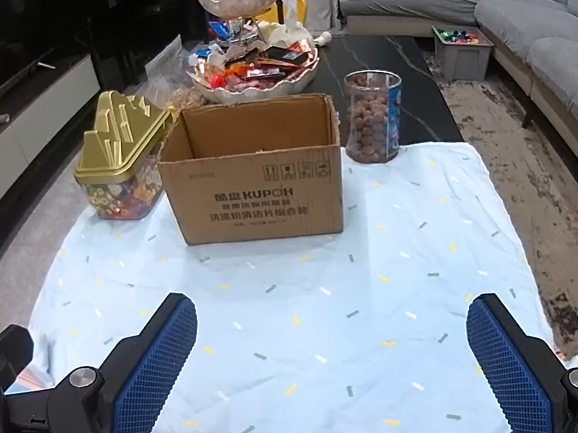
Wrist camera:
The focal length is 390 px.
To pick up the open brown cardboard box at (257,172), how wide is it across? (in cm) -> 23.0 centimeters or so.
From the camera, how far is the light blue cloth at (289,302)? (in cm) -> Its depth is about 46.8 centimeters.
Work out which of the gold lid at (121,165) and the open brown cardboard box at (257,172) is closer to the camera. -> The open brown cardboard box sits closer.
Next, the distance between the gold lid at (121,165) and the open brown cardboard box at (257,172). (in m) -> About 0.248 meters, straight-line.
